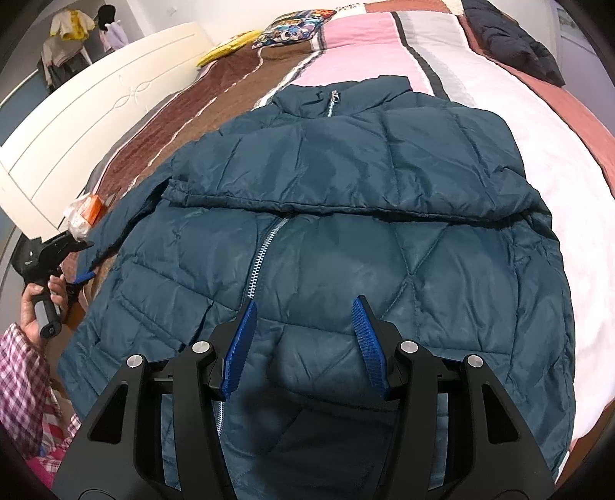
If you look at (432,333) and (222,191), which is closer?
(432,333)

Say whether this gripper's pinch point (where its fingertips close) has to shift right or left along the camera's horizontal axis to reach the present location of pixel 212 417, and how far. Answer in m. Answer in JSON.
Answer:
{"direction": "left", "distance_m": 0.026}

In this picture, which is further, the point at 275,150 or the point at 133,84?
the point at 133,84

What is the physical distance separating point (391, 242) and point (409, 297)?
4.5 cm

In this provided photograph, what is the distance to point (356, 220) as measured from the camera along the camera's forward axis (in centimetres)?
18.7

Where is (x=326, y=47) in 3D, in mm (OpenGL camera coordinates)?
(105, 900, -781)

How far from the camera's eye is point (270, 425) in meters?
0.13

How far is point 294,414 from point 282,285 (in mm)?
97

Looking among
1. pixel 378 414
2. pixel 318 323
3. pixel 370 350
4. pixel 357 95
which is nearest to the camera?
pixel 370 350

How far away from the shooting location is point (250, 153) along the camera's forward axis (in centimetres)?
24.9

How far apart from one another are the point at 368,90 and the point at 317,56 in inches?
24.61

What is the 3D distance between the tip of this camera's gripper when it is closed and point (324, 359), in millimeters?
39

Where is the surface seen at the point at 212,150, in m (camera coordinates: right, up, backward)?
(-0.119, 0.124, -0.271)

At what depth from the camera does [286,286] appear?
170 millimetres

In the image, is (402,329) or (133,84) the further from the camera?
(133,84)

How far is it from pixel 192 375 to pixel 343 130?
10.00 inches

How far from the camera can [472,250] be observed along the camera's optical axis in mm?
142

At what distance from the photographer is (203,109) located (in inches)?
25.50

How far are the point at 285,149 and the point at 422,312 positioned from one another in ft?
0.68

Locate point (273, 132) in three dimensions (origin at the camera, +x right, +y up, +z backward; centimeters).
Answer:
(-3.7, 13.9, -26.5)

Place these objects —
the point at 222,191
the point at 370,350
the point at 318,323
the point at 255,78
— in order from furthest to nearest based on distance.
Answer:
the point at 255,78 > the point at 222,191 > the point at 318,323 > the point at 370,350

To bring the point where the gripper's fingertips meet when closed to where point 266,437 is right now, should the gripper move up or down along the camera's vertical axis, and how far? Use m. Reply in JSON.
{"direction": "down", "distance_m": 0.104}

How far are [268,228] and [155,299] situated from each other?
0.14 m

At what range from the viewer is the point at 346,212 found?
19.2 cm

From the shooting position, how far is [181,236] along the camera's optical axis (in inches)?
8.99

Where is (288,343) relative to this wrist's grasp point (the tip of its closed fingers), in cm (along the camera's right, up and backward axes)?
(-1.1, -3.0, -2.0)

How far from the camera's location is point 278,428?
0.426ft
